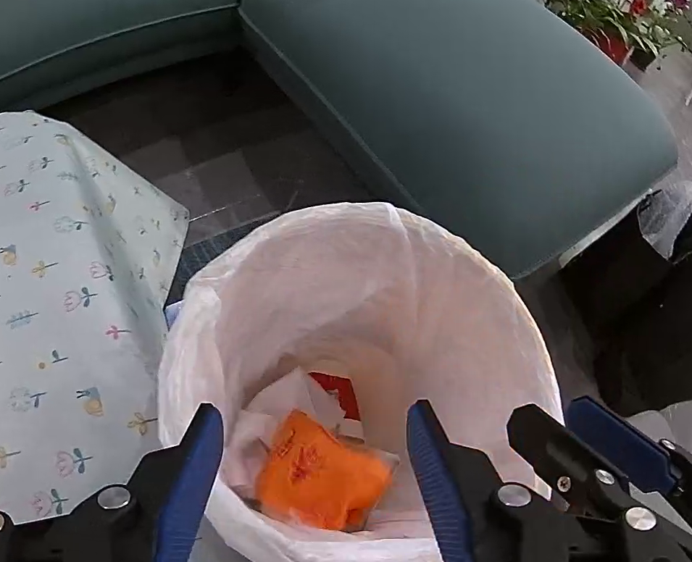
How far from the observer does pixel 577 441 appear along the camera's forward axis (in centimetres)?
12.5

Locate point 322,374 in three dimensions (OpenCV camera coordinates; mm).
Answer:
(-25, 98, 464)

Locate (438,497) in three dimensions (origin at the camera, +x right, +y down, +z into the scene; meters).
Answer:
(0.022, 0.049, 0.091)

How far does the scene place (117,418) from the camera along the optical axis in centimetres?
22.6

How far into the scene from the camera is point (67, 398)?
0.224 meters

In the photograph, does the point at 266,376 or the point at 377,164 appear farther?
the point at 377,164

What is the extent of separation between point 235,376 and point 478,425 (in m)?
0.208

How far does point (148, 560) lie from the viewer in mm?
62

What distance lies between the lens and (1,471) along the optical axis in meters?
0.189

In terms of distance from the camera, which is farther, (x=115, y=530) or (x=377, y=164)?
(x=377, y=164)

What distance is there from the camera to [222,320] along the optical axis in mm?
268

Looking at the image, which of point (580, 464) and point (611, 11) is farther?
point (611, 11)

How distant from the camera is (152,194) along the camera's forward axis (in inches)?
19.14

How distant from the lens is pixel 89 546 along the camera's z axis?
2.34 inches

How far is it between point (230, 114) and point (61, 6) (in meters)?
0.510

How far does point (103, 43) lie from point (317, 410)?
746mm

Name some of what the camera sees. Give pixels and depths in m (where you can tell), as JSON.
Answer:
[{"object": "lined trash bin", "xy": [353, 345], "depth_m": 0.445}, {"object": "table", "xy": [35, 287], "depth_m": 0.254}, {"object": "orange wrapper", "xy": [322, 471]}]

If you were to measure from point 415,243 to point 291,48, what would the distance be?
20.42 inches
